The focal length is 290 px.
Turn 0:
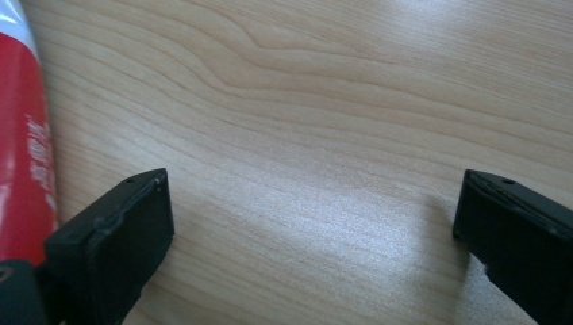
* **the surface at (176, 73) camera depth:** 130 mm
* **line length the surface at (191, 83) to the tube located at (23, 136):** 61 mm
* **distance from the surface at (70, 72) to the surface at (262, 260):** 121 mm
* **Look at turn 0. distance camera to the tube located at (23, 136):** 95 mm
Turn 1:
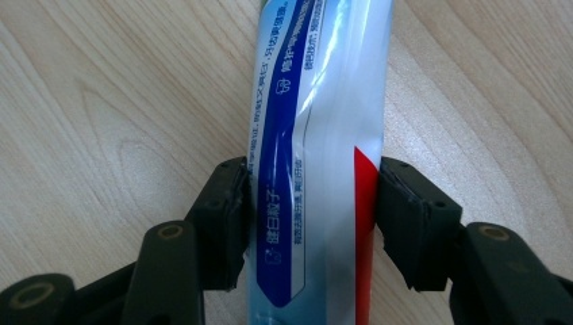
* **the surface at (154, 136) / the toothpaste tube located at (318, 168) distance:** 76 mm
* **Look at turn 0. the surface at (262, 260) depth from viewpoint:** 97 mm
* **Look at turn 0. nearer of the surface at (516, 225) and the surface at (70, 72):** The surface at (516, 225)
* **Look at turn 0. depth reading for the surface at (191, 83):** 127 mm
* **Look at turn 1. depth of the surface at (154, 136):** 122 mm
